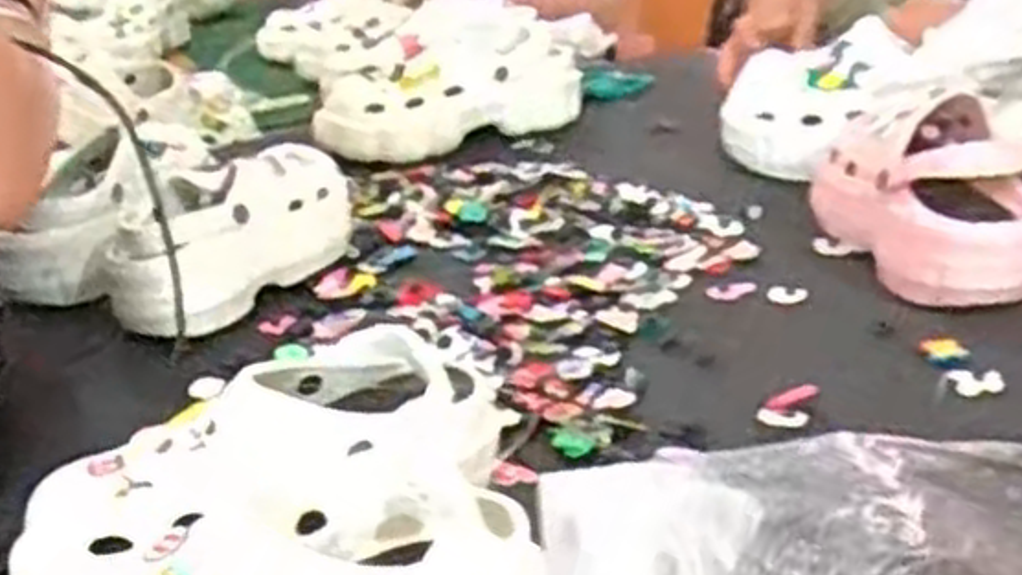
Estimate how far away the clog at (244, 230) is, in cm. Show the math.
Edge pixels: (105, 273), (351, 212)
Physical span ≈ 19.9 cm
Span in pixels = sqrt((351 - 105)^2 + (273 - 212)^2) = 253 px
Focal length ≈ 1300 px
Distance from the camera = focal length * physical span / span in pixels = 1300 * 19.9 / 253 = 102.3 cm
